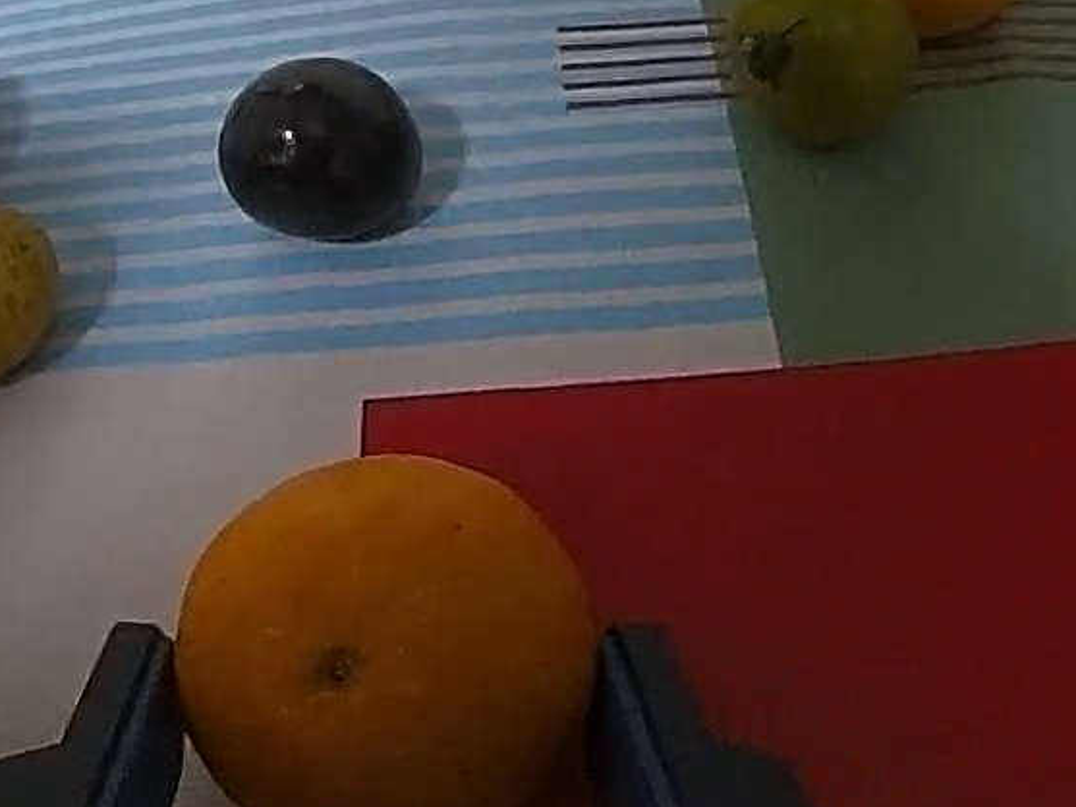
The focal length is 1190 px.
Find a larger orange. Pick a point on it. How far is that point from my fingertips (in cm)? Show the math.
Where the fingertips would meet: at (393, 661), depth ≈ 12.9 cm
Larger orange: at (387, 649), depth ≈ 10.1 cm
Forward = object depth - fingertip depth = 10.1 - 12.9 = -2.8 cm
Right of the fingertips ≈ -0.1 cm
Down from the fingertips ≈ -0.9 cm
Straight-line distance = sqrt(forward^2 + right^2 + down^2) = sqrt((-2.8)^2 + (-0.1)^2 + (-0.9)^2) = 2.9 cm
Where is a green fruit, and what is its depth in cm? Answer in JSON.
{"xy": [825, 51], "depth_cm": 15.2}
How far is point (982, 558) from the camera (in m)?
0.128
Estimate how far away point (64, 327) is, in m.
0.169
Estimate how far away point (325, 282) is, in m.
0.167
